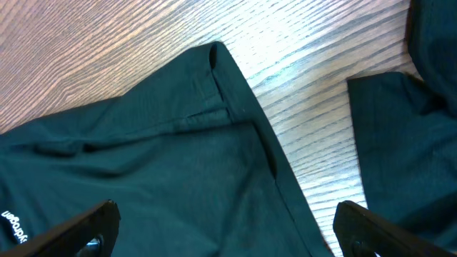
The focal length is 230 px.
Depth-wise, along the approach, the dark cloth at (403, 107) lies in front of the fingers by eleven centimetres.
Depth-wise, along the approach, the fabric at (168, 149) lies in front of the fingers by fifteen centimetres.
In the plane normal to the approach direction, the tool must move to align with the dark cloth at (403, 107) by fourteen centimetres right and one centimetre up.
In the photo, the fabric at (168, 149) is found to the left of the gripper.
